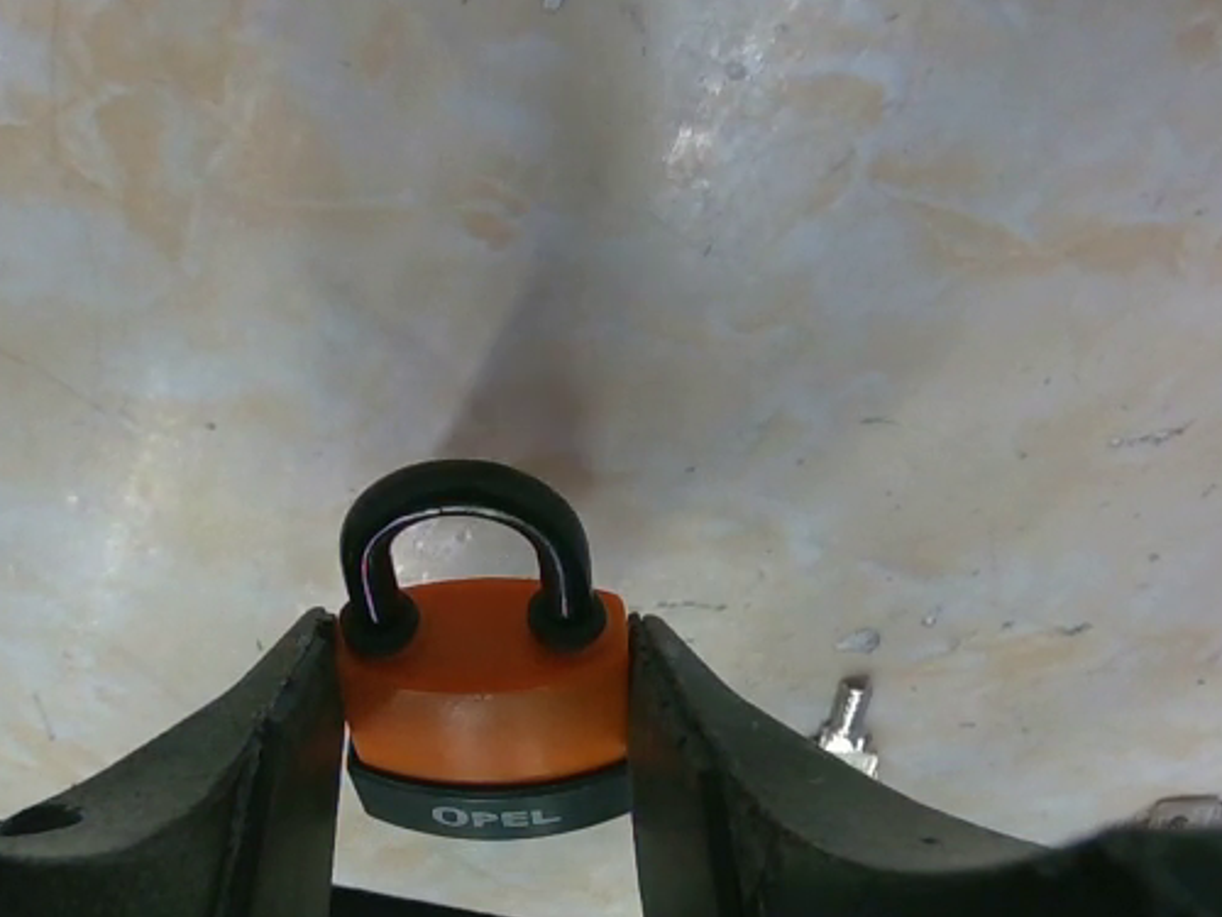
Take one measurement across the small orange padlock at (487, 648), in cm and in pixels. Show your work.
Actual span ≈ 4.0 cm
Endpoints: (338, 651), (626, 647)
Span in pixels = √((626 − 338)² + (651 − 647)²) = 288 px
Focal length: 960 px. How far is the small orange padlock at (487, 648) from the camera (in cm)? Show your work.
Depth = focal length × actual span ÷ span in pixels = 960 × 4.0 ÷ 288 = 13.3 cm
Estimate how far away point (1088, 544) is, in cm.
17.5
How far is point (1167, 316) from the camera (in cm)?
13.8
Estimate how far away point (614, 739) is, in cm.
13.9
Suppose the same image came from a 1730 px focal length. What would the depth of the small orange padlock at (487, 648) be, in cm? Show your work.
Depth = focal length × actual span ÷ span in pixels = 1730 × 4.0 ÷ 288 = 24.0 cm
